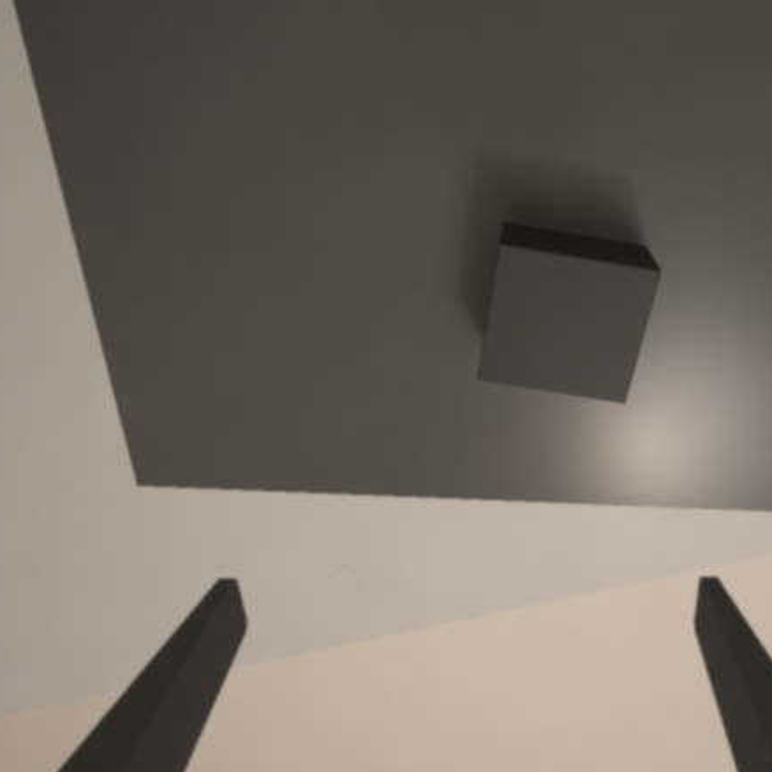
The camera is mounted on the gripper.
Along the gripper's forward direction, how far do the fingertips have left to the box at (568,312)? 27.8 cm
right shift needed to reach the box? yep
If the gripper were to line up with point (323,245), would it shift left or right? left
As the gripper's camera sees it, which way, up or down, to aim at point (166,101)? up
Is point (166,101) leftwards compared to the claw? yep
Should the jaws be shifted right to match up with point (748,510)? yep
